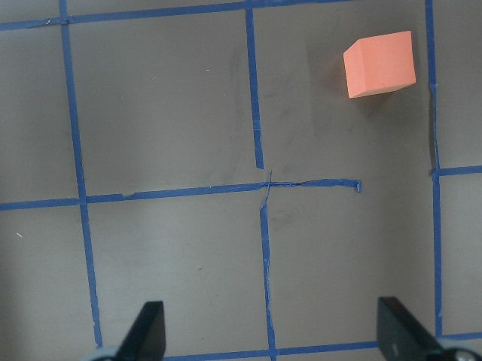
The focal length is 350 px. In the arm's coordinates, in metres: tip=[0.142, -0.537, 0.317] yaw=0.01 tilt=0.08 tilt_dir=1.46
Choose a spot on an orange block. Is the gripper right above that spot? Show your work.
Orange block: at (379, 62)
Spot straight below the gripper: (251, 218)
Gap right in the picture ≈ 0.150 m
Gap up in the picture ≈ 0.189 m
Picture right, in the arm's axes = (cos(yaw), sin(yaw)) = (cos(0.01), sin(0.01)) = (1.000, 0.010)
Picture up, in the arm's axes = (-sin(yaw), cos(yaw)) = (-0.010, 1.000)
Move = gap right × picture right + gap up × picture up = 0.150 × (1.000, 0.010) + 0.189 × (-0.010, 1.000) = (0.148, 0.191) m
New position = tip + move = (0.142, -0.537) + (0.148, 0.191) = (0.290, -0.346) m
Distance to move = √(0.148² + 0.191²) = 0.242 m
Lined up (within 0.02 m)? 0.242 ≥ 0.02, so no
